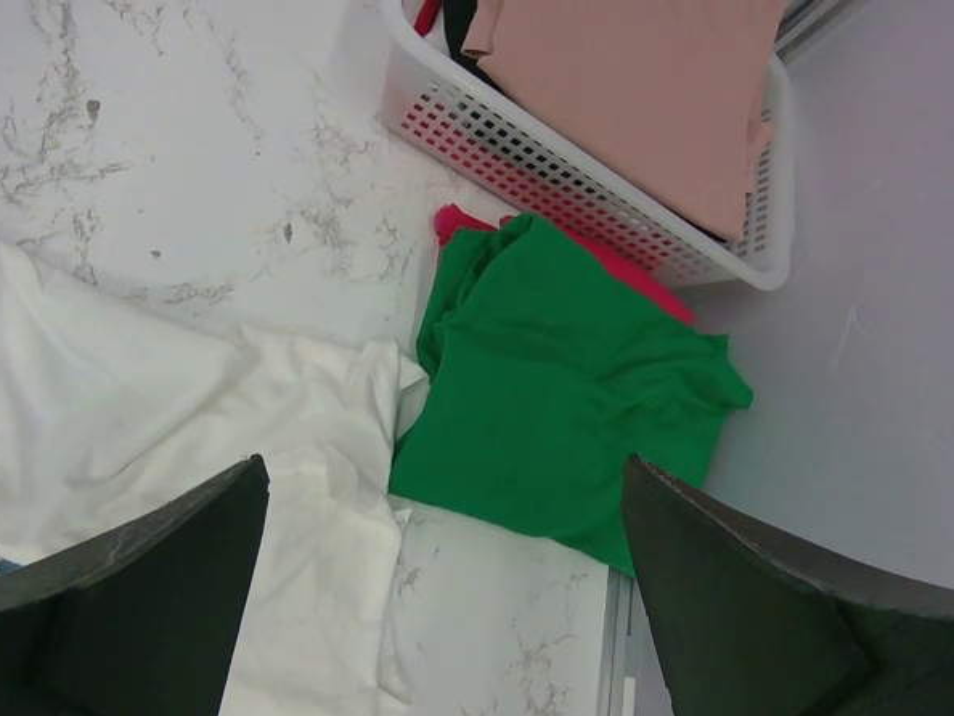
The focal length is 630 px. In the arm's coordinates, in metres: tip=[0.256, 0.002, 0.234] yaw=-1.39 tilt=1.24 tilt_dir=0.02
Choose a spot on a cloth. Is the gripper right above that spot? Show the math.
Cloth: at (561, 373)
Spot straight below the gripper: (261, 550)
Offset right in the picture ≈ 0.162 m
Offset up in the picture ≈ 0.110 m
Picture right, in the arm's axes = (cos(yaw), sin(yaw)) = (cos(-1.39), sin(-1.39)) = (0.180, -0.984)
Picture up, in the arm's axes = (-sin(yaw), cos(yaw)) = (0.984, 0.180)
Move = offset right × picture right + offset up × picture up = 0.162 × (0.180, -0.984) + 0.110 × (0.984, 0.180) = (0.137, -0.140) m
Target = tip + move = (0.256, 0.002) + (0.137, -0.140) = (0.393, -0.138) m
Length of the move = √(0.137² + (-0.140)²) = 0.196 m
Lined up (within 0.02 m)? 0.196 ≥ 0.02, so no
